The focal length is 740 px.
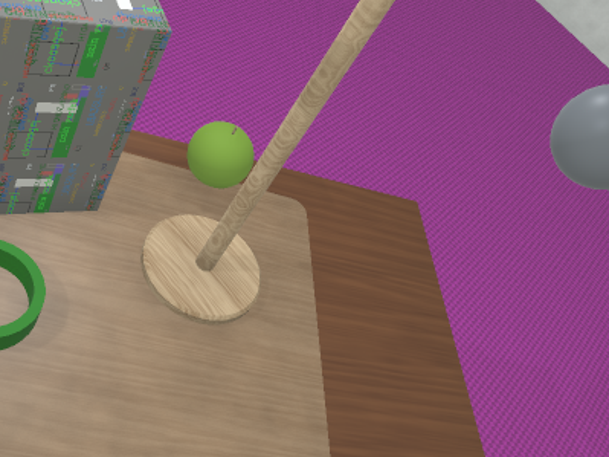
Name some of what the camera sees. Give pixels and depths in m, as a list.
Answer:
- box [34, 86]: 0.522 m

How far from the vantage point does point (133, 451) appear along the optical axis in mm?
556

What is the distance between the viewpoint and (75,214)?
0.666 m

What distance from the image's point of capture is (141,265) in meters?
0.663

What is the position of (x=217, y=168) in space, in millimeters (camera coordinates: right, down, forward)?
(-88, -59, 730)

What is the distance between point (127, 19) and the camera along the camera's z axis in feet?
1.709

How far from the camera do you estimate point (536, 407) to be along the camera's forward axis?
1.859m

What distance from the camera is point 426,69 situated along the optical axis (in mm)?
2612

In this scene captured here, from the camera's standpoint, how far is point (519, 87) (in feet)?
9.282

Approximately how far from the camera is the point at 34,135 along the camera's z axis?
0.563 meters
